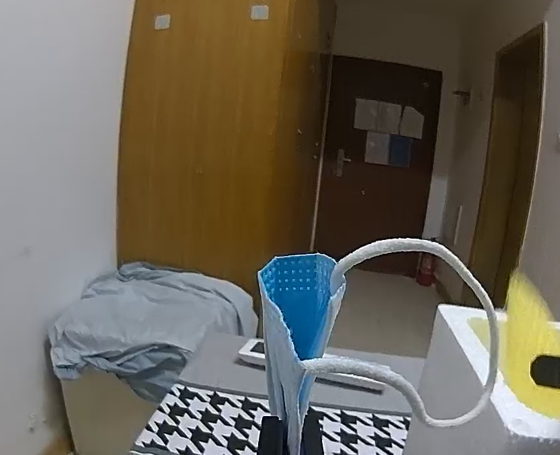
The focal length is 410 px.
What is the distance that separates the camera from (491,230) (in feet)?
8.726

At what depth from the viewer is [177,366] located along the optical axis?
1.017m

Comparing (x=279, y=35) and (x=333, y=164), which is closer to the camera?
(x=279, y=35)

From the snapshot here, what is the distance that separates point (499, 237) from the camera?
8.651 feet

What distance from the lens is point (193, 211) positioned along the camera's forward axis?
1.486 meters

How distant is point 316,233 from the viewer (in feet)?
13.104

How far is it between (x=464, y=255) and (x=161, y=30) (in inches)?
100.26

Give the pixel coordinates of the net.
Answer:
[542,350]

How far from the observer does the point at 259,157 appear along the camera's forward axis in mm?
1421

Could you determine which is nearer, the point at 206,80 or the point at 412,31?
the point at 206,80

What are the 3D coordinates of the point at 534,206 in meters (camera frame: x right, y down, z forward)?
(1.311, -0.175, 1.878)

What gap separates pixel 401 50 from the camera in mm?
3617

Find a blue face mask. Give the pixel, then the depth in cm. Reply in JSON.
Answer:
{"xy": [295, 323], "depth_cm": 10.4}

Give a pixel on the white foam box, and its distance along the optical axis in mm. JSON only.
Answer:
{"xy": [519, 445], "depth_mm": 136}

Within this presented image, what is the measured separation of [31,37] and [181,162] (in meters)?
0.715

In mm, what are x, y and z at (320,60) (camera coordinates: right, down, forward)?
(265, -1165, 2694)

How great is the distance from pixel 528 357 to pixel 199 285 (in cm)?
128.5

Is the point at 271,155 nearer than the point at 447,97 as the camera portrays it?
Yes

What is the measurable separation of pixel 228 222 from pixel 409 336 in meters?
1.606

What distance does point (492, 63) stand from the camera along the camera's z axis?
2635 mm
